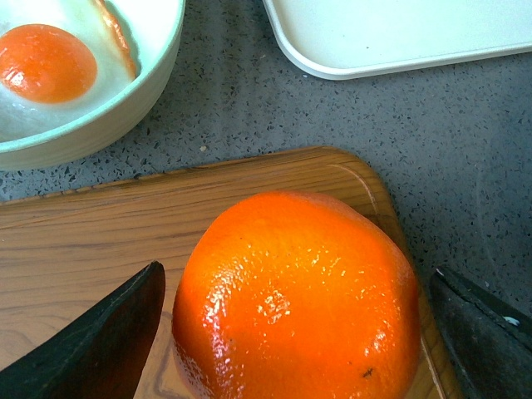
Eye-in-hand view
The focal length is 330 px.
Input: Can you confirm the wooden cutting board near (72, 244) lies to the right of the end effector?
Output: No.
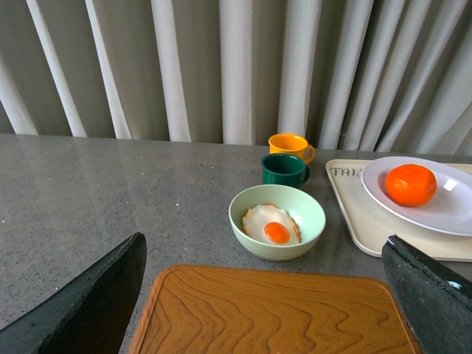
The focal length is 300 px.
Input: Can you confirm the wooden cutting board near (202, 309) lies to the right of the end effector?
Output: No.
